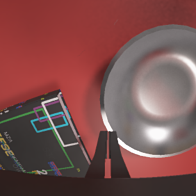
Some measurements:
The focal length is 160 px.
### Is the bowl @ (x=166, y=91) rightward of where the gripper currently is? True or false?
true

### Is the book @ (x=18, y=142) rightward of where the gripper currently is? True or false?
false

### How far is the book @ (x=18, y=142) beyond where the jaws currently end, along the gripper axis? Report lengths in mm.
25 mm

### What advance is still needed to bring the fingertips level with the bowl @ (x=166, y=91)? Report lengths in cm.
4 cm

